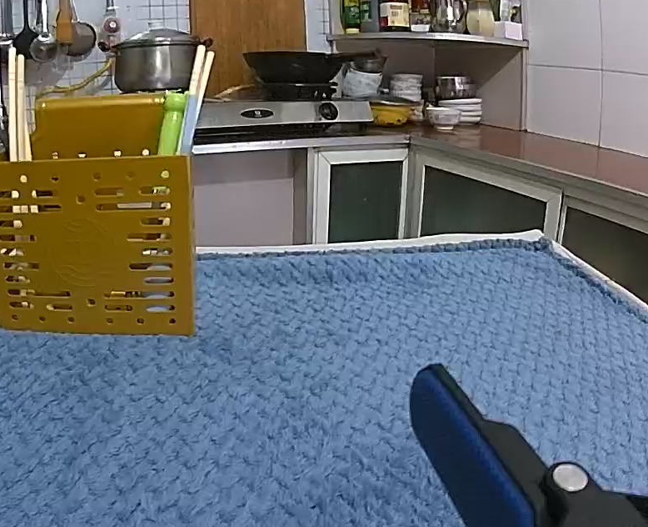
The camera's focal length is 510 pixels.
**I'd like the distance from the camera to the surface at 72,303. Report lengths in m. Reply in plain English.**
Close to 0.33 m.

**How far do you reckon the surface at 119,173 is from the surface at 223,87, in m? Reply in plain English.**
1.48 m or so.

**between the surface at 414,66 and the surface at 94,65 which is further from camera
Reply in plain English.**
The surface at 414,66, I'd say.

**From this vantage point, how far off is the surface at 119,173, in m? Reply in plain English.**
The surface at 119,173 sits about 0.31 m away.

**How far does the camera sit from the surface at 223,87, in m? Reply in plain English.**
Roughly 1.67 m.

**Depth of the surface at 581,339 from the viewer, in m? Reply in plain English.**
Close to 0.37 m.

